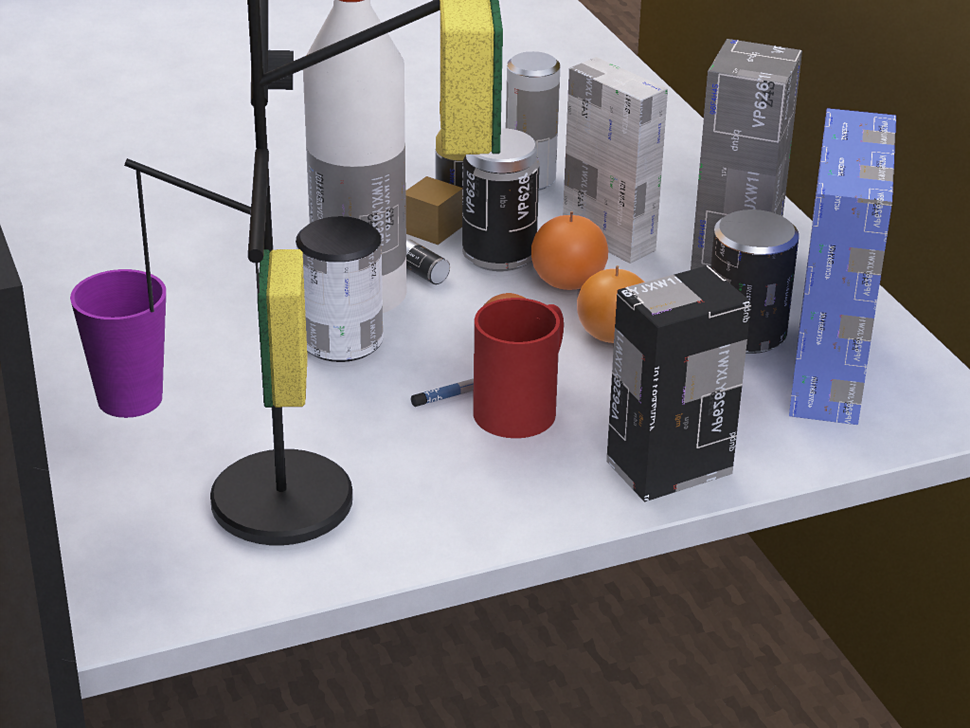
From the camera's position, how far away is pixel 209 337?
1.715 metres

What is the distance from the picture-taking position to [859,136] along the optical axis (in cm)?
158.7

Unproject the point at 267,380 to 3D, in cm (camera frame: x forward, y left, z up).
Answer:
(126.5, 14.4, -1.1)

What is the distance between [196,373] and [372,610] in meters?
0.339

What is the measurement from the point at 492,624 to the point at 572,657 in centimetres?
12.5

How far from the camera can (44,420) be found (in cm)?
160.8

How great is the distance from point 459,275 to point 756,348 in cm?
29.6

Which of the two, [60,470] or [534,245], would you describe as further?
[534,245]

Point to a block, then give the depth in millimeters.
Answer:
[433, 209], 1837 millimeters

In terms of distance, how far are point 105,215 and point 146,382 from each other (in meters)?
0.490

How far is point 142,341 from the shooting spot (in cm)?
142.1

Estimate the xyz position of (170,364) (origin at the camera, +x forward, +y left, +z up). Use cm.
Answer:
(167.9, 27.6, 0.0)

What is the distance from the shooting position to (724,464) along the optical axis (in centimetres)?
154.8

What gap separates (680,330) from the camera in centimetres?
144.5

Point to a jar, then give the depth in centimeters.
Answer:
(501, 204), 176.9 centimeters

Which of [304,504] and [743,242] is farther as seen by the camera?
[743,242]

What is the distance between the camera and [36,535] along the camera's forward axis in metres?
1.270

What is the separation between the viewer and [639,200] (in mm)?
1798

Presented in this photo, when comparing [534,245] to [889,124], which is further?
[534,245]
